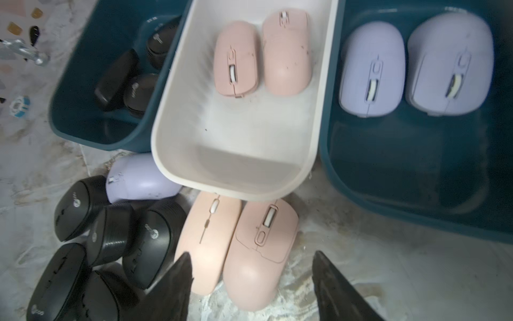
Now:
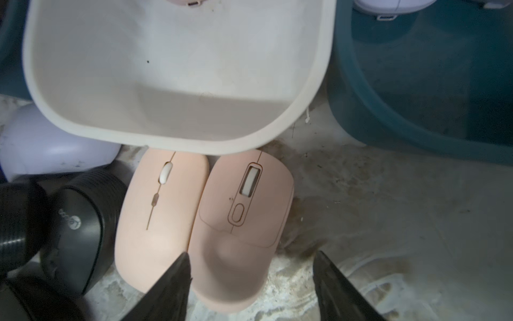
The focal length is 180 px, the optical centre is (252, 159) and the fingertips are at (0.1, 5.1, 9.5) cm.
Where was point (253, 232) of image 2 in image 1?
[270, 251]
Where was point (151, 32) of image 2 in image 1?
[210, 111]
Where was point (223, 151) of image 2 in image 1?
[253, 198]
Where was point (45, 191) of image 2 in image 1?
[134, 211]
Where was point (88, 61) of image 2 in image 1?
[176, 133]
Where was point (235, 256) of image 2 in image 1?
[257, 266]
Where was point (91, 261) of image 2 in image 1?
[159, 262]
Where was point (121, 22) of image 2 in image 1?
[191, 105]
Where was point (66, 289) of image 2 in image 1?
[137, 282]
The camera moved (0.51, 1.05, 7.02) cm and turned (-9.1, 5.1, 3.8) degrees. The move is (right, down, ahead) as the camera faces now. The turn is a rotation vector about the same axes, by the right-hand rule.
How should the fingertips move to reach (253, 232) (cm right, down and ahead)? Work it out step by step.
Match in image 1: (270, 251)
Lens distortion: small, but non-square pixels can throw off triangulation
Depth ~ 10.5 cm
Right of the camera ~ 0.0 cm
Down from the camera ~ 3.9 cm
Offset = (right, down, depth) - fingertips = (0.0, 3.9, 10.5) - (0.1, 5.1, 9.5) = (-0.1, -1.2, 1.0) cm
Between the fingers? maybe
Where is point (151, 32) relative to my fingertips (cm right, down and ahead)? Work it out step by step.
Match in image 1: (210, 111)
Lens distortion: small
Without the rotation = (210, 111) rotated by (9.1, -5.1, -3.8) degrees = (185, 81)
Disparity in y = 81 - 32 = 49 px
Pixels from centre = 81 - 159 = -78 px
Depth = (focal length * move down - pixels from centre * move ahead) / disparity = (180 * 1.05 - (-78) * 7.02) / 49 = (189 - (-547.56)) / 49 = 736.56 / 49 = 15.0 cm
Right of the camera ~ -8.4 cm
Down from the camera ~ -9.9 cm
Offset = (right, down, depth) - fingertips = (-8.4, -9.9, 15.0) - (0.1, 5.1, 9.5) = (-8.5, -15.0, 5.5) cm
Between the fingers? no
